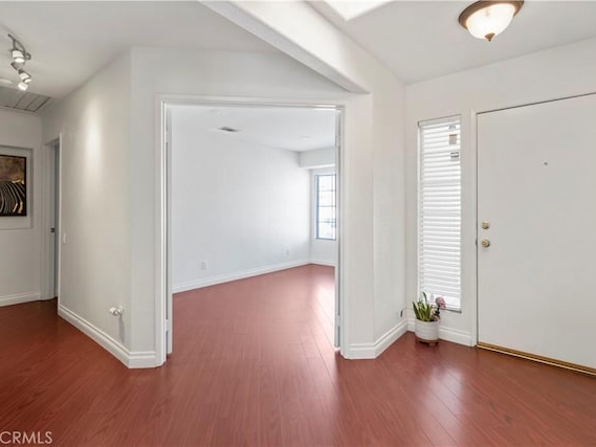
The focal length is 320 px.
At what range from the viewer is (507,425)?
72.7 inches

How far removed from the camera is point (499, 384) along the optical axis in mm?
2288

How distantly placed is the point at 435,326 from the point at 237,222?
12.4 ft

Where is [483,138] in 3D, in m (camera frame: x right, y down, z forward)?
(1.65, -0.75, 2.86)

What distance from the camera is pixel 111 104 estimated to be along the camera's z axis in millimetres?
2683

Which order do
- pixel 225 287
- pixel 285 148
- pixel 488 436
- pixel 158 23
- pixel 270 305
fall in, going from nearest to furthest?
pixel 488 436 → pixel 158 23 → pixel 270 305 → pixel 225 287 → pixel 285 148

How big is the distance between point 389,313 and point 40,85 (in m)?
4.15

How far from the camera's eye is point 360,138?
269 centimetres

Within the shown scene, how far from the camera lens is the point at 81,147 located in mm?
3183

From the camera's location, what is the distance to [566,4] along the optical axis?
2011 millimetres

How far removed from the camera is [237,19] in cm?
165

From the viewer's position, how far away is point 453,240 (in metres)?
3.04

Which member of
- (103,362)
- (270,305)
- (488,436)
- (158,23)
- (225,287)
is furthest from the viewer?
(225,287)

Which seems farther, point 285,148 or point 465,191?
point 285,148

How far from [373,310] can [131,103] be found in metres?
2.59

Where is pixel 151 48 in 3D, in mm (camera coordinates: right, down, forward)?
(-1145, -1363, 2433)

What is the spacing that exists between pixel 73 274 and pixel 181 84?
7.92ft

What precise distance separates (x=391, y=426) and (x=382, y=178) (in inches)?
74.4

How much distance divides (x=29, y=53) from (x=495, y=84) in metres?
3.91

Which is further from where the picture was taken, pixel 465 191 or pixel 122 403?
pixel 465 191

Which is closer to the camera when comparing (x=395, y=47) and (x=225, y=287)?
(x=395, y=47)

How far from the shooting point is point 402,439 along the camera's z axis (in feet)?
5.63

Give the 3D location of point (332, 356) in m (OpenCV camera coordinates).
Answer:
(0.29, 1.13, 2.70)
